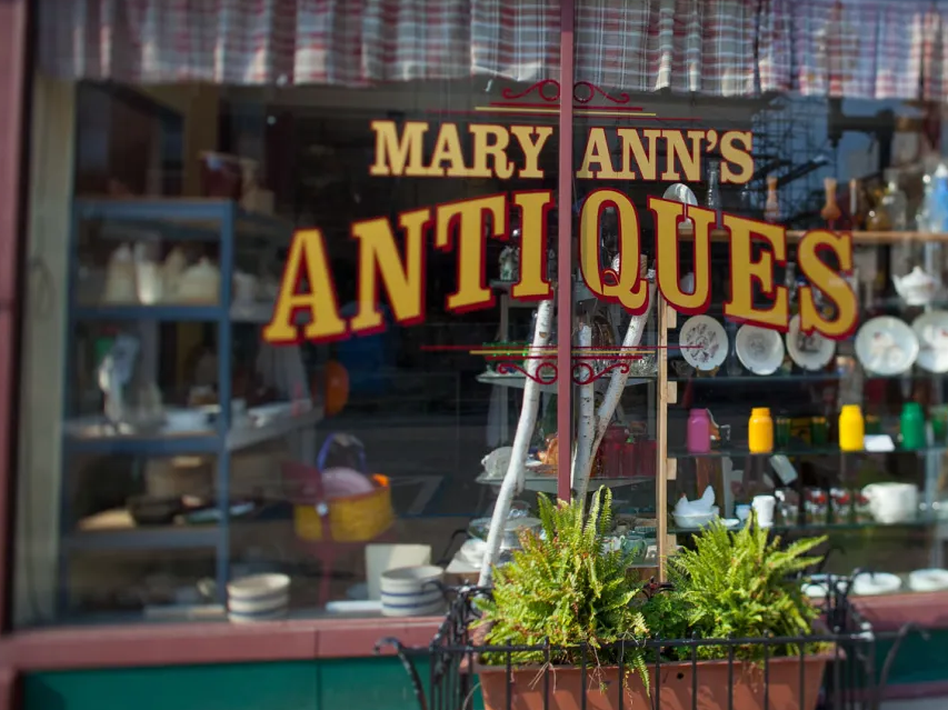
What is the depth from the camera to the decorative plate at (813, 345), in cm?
435.5
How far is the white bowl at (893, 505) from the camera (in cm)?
445.3
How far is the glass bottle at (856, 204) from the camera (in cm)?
442.6
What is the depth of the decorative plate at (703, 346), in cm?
412.1
